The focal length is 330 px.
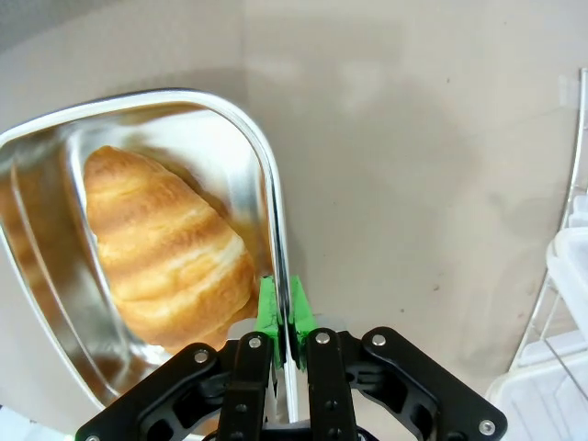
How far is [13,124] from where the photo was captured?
0.17 m

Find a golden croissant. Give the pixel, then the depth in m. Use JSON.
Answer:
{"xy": [161, 243], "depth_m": 0.153}

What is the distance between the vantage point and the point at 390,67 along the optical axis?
0.15 metres

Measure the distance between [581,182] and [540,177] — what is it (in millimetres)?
37

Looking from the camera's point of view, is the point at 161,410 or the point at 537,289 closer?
the point at 161,410

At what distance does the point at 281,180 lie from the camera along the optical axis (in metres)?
0.18

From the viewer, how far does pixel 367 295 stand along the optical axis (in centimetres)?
20.3

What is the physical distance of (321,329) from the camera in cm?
10.9

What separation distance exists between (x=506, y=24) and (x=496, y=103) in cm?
4.7

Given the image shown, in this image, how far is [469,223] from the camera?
17.9 cm

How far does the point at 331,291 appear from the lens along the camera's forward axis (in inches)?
8.02

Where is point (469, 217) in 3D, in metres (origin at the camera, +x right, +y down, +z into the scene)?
(0.103, -0.006, 0.177)

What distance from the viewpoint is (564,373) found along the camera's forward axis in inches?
9.01

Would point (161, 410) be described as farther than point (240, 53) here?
No

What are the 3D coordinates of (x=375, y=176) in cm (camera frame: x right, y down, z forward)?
(4.3, -2.7, 17.3)

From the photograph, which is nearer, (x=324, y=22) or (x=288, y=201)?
(x=324, y=22)

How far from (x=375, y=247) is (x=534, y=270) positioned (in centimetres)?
11.9

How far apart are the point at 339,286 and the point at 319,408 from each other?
0.13 meters
